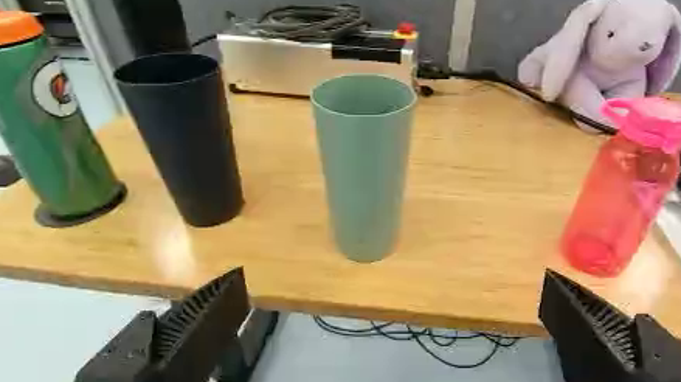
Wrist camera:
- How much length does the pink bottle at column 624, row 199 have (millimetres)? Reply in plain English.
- In the real world, the longest dimension of the pink bottle at column 624, row 199 is about 174mm.
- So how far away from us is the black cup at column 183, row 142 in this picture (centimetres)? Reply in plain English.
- Looking through the camera, the black cup at column 183, row 142 is about 34.0cm away.
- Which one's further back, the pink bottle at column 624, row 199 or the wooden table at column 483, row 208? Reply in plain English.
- Of the pink bottle at column 624, row 199 and the wooden table at column 483, row 208, the more distant from the viewpoint is the wooden table.
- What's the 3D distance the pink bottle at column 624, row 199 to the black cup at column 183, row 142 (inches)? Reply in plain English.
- The pink bottle at column 624, row 199 and the black cup at column 183, row 142 are 15.6in apart.
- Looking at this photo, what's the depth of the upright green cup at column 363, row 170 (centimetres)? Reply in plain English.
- From the viewpoint of this photo, the upright green cup at column 363, row 170 is 30.2cm away.
